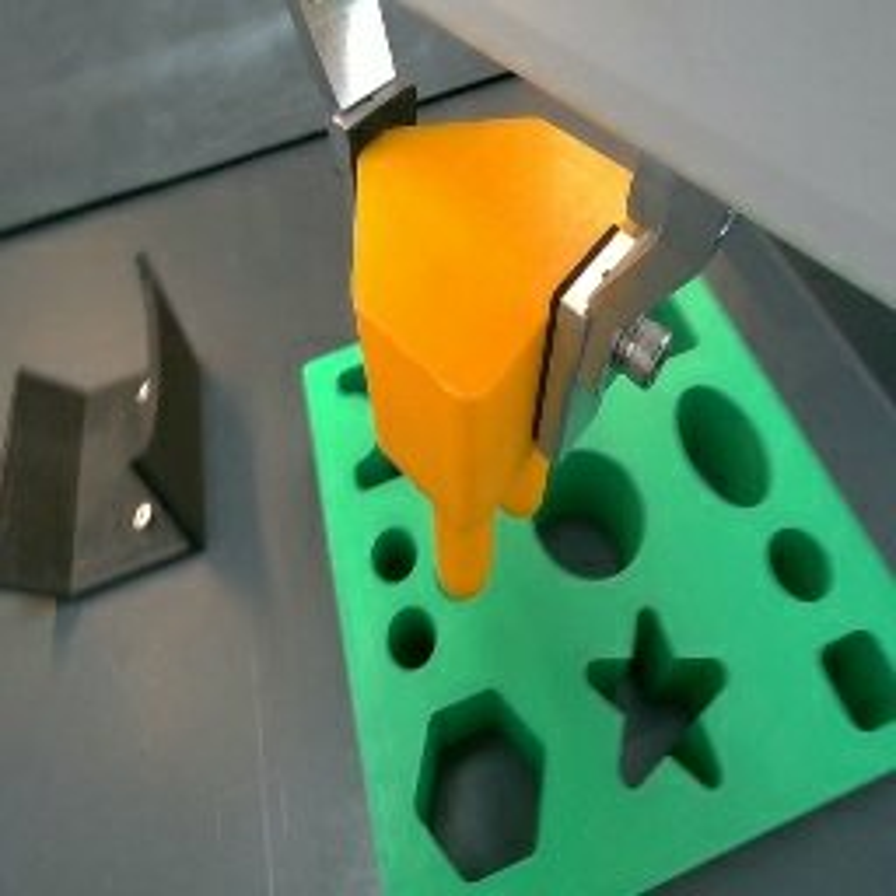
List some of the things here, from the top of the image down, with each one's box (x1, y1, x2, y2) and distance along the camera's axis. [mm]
1. black metal bracket: [0, 256, 206, 598]; 341 mm
2. green shape sorting board: [304, 280, 896, 896]; 226 mm

